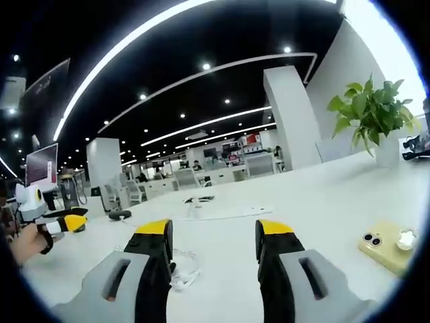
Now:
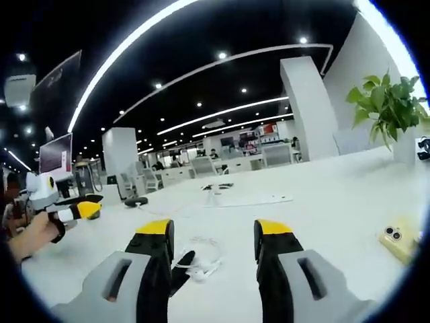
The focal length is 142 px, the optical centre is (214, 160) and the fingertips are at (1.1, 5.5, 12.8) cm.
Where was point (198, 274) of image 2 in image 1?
[178, 284]
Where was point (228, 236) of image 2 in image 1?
[207, 248]
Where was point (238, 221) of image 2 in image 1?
[218, 234]
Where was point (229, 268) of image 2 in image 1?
[208, 278]
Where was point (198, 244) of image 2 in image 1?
[178, 256]
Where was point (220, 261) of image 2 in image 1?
[198, 272]
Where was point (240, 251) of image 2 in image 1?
[219, 262]
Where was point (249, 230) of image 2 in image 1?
[228, 242]
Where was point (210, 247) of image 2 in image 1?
[189, 259]
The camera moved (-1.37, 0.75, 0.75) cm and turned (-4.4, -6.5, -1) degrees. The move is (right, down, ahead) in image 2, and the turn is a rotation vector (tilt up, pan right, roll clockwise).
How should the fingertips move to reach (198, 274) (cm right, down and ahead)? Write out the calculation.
Match in image 1: (178, 284)
Lens distortion: too large to triangulate
Estimated depth ≈ 13.8 cm
Right of the camera ≈ -2.0 cm
Down from the camera ≈ 14.6 cm
Offset = (right, down, depth) − fingertips = (-2.0, 14.6, 13.8) − (1.1, 5.5, 12.8) = (-3.1, 9.1, 1.0) cm
Between the fingers? no
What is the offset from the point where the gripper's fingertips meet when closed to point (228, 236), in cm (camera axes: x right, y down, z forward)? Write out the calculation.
Match in image 1: (207, 248)
Lens distortion: too large to triangulate
Estimated depth ≈ 23.3 cm
Right of the camera ≈ 2.7 cm
Down from the camera ≈ 14.0 cm
Offset = (right, down, depth) − fingertips = (2.7, 14.0, 23.3) − (1.1, 5.5, 12.8) = (1.6, 8.5, 10.5) cm
Between the fingers? no
